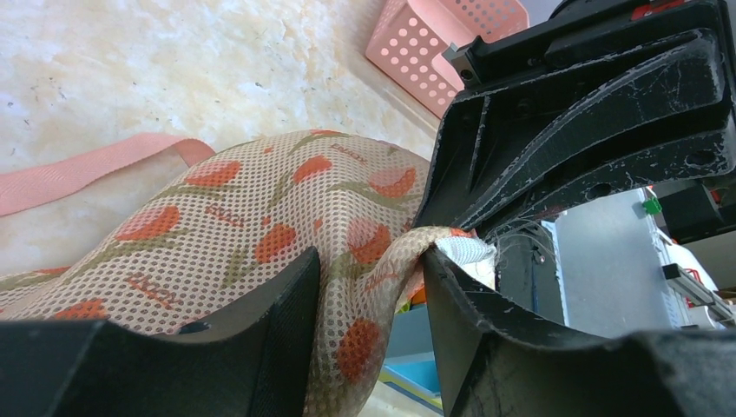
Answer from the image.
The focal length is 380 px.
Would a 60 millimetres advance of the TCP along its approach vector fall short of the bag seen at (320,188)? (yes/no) no
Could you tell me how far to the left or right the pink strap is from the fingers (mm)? left 180 millimetres
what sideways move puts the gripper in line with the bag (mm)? left 24 millimetres
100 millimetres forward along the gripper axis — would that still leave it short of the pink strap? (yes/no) no
